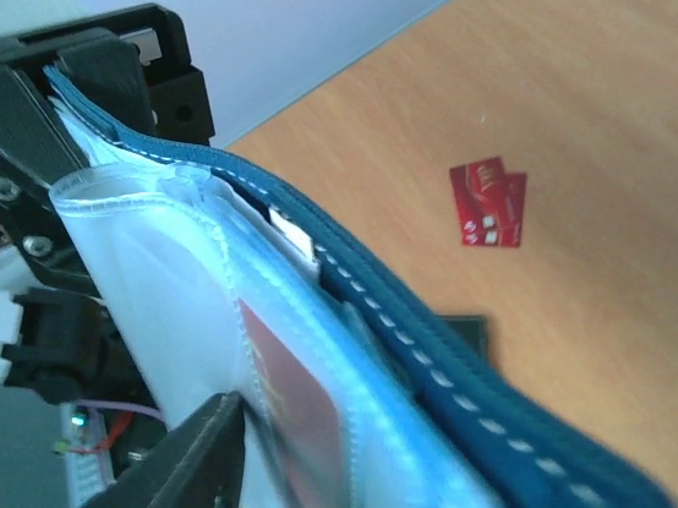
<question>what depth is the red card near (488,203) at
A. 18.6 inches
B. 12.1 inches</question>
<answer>A</answer>
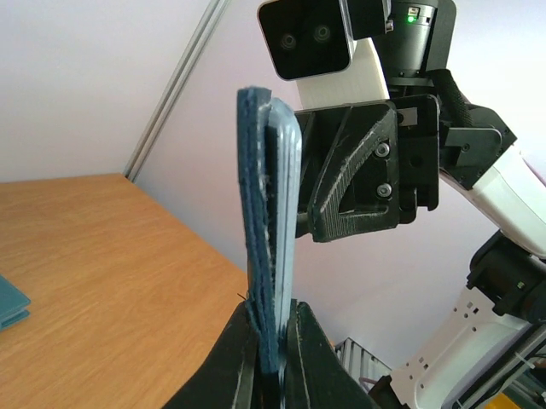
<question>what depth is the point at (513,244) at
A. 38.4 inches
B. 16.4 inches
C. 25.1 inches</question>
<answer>B</answer>
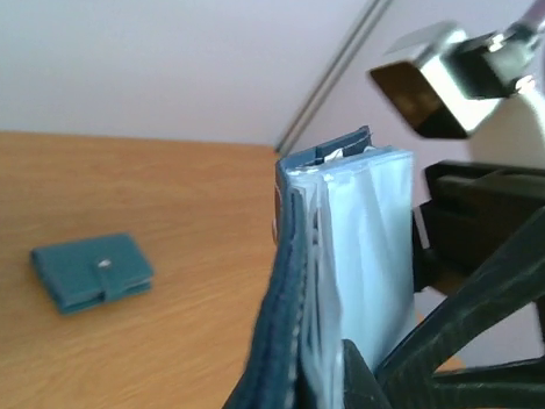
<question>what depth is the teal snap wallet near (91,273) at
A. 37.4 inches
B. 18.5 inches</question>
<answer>B</answer>
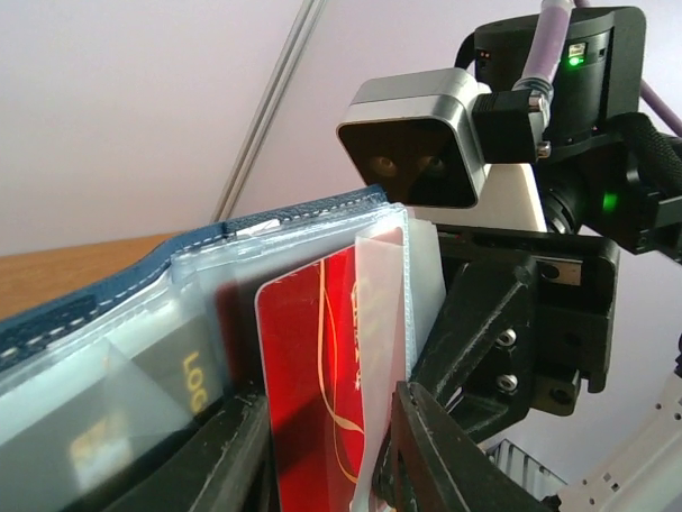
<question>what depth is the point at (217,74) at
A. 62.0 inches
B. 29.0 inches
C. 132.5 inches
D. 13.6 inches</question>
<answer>B</answer>
